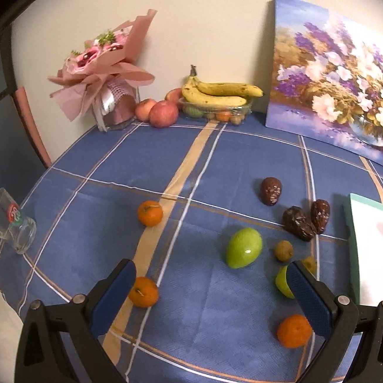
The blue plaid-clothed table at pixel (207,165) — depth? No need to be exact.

about 13 in

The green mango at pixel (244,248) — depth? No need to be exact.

about 8 in

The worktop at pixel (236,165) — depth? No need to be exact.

about 13 in

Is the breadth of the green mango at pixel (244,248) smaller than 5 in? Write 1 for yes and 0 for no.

1

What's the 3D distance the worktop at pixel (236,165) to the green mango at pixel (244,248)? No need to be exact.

about 7 in

